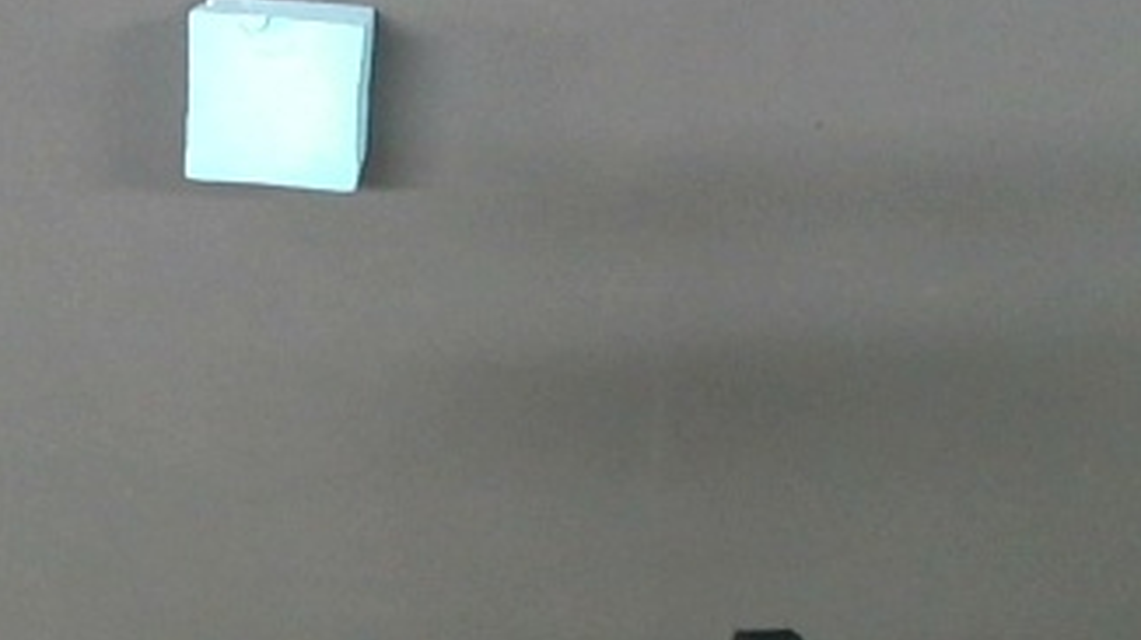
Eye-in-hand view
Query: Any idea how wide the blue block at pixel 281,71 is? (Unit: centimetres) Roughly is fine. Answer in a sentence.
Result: Measured across, the blue block at pixel 281,71 comes to 6 cm.
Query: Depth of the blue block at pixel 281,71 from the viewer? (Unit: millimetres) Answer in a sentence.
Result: In camera coordinates, the blue block at pixel 281,71 has a depth of 470 mm.
